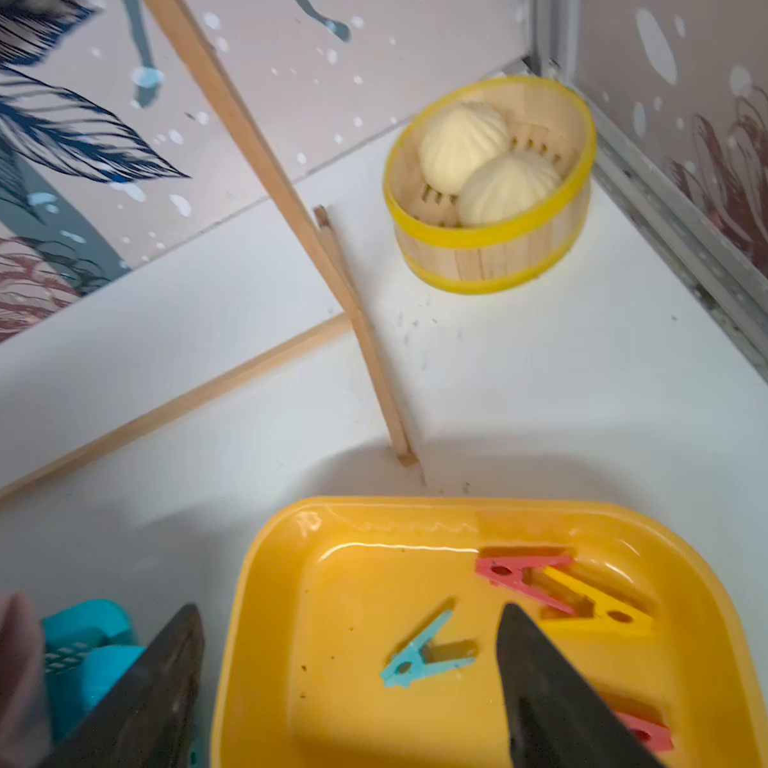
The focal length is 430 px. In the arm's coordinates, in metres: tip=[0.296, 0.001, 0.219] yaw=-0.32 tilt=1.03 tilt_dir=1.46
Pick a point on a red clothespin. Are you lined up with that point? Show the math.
Red clothespin: pixel (503, 571)
Where the gripper would land if it went straight down: (459, 641)
Error right in the picture ≈ 0.031 m
Error up in the picture ≈ 0.036 m
Picture right, in the arm's axes = (cos(yaw), sin(yaw)) = (cos(-0.32), sin(-0.32)) = (0.949, -0.315)
Picture up, in the arm's axes = (-sin(yaw), cos(yaw)) = (0.315, 0.949)
Move = error right × picture right + error up × picture up = 0.031 × (0.949, -0.315) + 0.036 × (0.315, 0.949) = (0.041, 0.024) m
New position = tip + move = (0.296, 0.001) + (0.041, 0.024) = (0.337, 0.025) m
Distance to move = √(0.041² + 0.024²) = 0.048 m
Lined up (within 0.02 m)? 0.048 ≥ 0.02, so no
